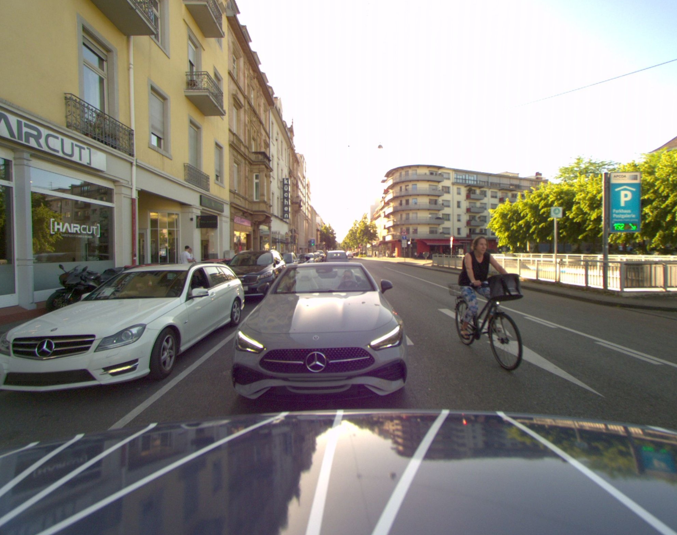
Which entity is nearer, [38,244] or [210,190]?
[210,190]

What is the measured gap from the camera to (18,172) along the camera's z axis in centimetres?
656

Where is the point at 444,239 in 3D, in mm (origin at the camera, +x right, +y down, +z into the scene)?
(21220, -5584, 62046)

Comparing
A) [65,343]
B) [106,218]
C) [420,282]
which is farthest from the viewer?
[420,282]

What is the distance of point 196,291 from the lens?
6.55 meters

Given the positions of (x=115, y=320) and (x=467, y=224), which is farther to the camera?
(x=467, y=224)

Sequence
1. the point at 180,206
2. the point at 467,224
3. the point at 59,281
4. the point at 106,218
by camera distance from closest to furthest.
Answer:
the point at 59,281
the point at 106,218
the point at 180,206
the point at 467,224

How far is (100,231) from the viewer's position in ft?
30.8

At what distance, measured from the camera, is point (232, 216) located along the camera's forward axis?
19.1 m

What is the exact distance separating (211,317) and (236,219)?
1584 cm

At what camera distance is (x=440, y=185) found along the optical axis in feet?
203

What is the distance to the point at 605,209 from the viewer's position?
10.1m

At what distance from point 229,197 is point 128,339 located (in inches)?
659

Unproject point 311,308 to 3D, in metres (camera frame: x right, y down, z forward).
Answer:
(-0.35, 0.52, 3.97)

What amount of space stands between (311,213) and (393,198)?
23.5 meters

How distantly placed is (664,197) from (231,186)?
26.9 m

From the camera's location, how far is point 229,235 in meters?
19.0

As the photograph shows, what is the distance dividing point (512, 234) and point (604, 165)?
20.6 meters

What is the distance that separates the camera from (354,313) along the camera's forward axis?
3.73m

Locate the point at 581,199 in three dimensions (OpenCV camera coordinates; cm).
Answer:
(1890, -528, 2395)

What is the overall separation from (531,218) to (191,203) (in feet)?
94.3

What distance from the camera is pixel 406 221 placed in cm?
6024

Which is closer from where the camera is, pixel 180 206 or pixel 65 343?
pixel 65 343
